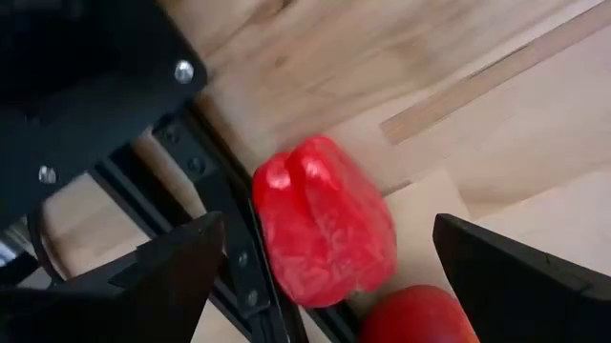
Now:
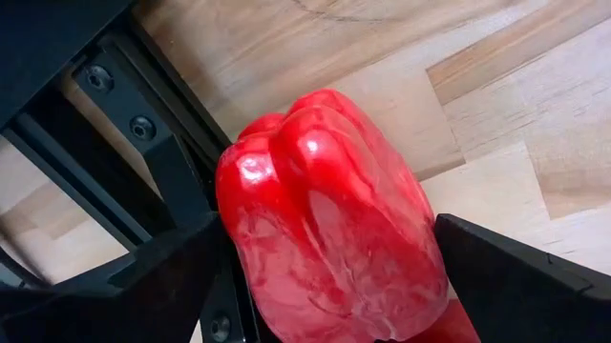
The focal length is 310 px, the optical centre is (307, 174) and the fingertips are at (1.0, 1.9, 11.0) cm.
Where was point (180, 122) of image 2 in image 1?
[220, 161]
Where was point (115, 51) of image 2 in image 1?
[182, 118]
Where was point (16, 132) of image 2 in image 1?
[98, 171]
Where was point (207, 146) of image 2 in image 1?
[236, 176]
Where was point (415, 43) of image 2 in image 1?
[371, 108]
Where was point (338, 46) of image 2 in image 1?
[323, 110]
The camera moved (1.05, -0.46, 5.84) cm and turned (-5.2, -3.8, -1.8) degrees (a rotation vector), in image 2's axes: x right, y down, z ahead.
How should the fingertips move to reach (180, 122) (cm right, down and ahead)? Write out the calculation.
Match in image 1: (220, 161)
Lens distortion: small
Without the rotation = (220, 161) rotated by (5.2, 3.8, 1.8) degrees = (242, 131)
Disparity in x = 242 - 180 = 62 px
Pixels from centre = 242 - 307 = -65 px
Depth = (focal length * move right - pixels from centre * move ahead) / disparity = (310 * 1.05 - (-65) * 5.84) / 62 = (325.5 - (-379.6)) / 62 = 705.1 / 62 = 11.4 cm
Right of the camera = (x - centre x) * depth / focal length = (180 - 307) * 11.4 / 310 = -4.7 cm
Down from the camera = (y - centre y) * depth / focal length = (122 - 174) * 11.4 / 310 = -1.9 cm
Offset = (right, down, depth) - fingertips = (-4.7, -1.9, 11.4) - (1.0, 1.9, 11.0) = (-5.7, -3.8, 0.4) cm
Is that point where the fingertips would close? no
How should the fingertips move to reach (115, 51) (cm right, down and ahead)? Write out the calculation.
Match in image 1: (182, 118)
Lens distortion: small
Without the rotation = (182, 118) rotated by (5.2, 3.8, 1.8) degrees = (205, 87)
Disparity in x = 205 - 115 = 90 px
Pixels from centre = 205 - 307 = -102 px
Depth = (focal length * move right - pixels from centre * move ahead) / disparity = (310 * 1.05 - (-102) * 5.84) / 90 = (325.5 - (-595.68)) / 90 = 921.18 / 90 = 10.2 cm
Right of the camera = (x - centre x) * depth / focal length = (115 - 307) * 10.2 / 310 = -6.3 cm
Down from the camera = (y - centre y) * depth / focal length = (51 - 174) * 10.2 / 310 = -4.0 cm
Offset = (right, down, depth) - fingertips = (-6.3, -4.0, 10.2) - (1.0, 1.9, 11.0) = (-7.3, -5.9, -0.8) cm
Is that point where the fingertips would close? no
